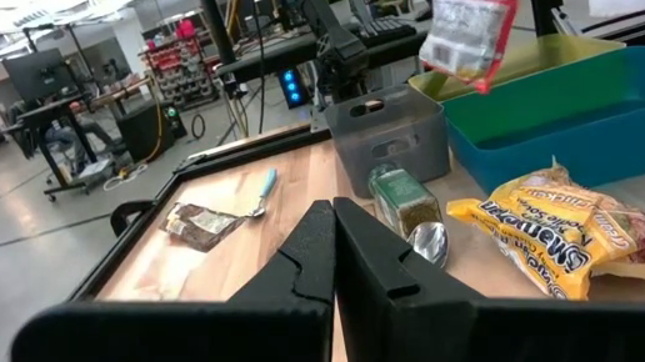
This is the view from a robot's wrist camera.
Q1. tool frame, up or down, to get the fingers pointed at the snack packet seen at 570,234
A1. Down.

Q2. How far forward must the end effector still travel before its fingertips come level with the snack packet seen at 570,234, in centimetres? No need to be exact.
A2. 14 centimetres.

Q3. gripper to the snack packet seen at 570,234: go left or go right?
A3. Right.

